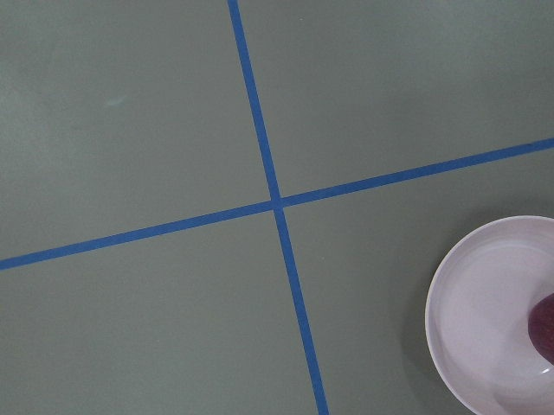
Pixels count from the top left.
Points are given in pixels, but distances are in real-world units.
Query: How much distance lies between pixel (5, 165) and pixel (402, 259), point to point? Answer in a sentence.
Result: Going straight from pixel (5, 165) to pixel (402, 259) covers 42.9 cm.
Query: i need the depth for pixel (402, 259)
Answer in a sentence.
Result: The range from the camera to pixel (402, 259) is 41.2 cm.
Query: Determine the distance from pixel (368, 205) to pixel (156, 196). Tell me briefly.
Result: Straight-line distance, pixel (368, 205) to pixel (156, 196): 22.1 cm.
Query: How far is pixel (5, 31) from where the picture was taken? Answer in a sentence.
Result: Pixel (5, 31) lies at roughly 43.8 cm from the camera.
Query: how far pixel (5, 31) from pixel (79, 307)
Answer in a sentence.
Result: The real-world distance between pixel (5, 31) and pixel (79, 307) is approximately 31.3 cm.
Query: Find the depth of pixel (368, 205). Answer in a sentence.
Result: From where the picture was taken, pixel (368, 205) is about 41.6 cm away.
Query: What distance is pixel (5, 165) from the camera at? Answer in a sentence.
Result: The depth of pixel (5, 165) is 42.7 cm.
